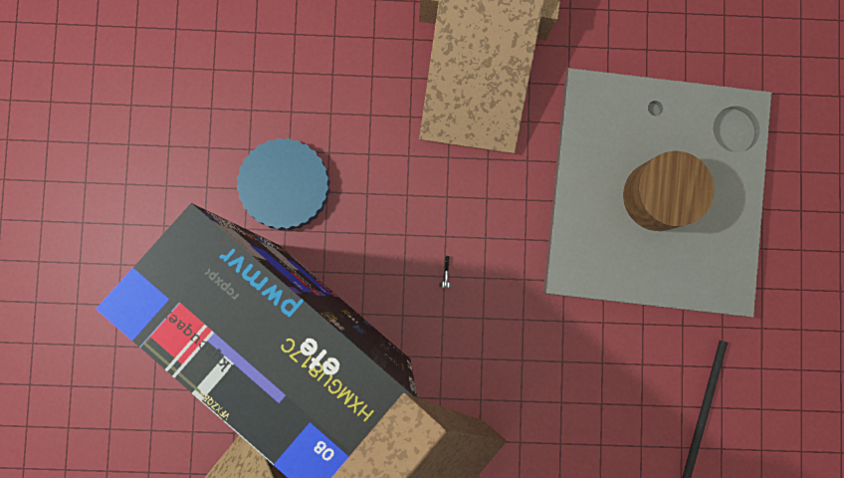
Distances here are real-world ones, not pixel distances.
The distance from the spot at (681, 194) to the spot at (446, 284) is 0.137 m.
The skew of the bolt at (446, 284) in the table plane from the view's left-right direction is 86°.
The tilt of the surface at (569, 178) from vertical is 90°.
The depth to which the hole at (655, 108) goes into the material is 0.006 m.
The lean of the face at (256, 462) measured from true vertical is 25°.
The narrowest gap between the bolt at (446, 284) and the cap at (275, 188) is 0.075 m.
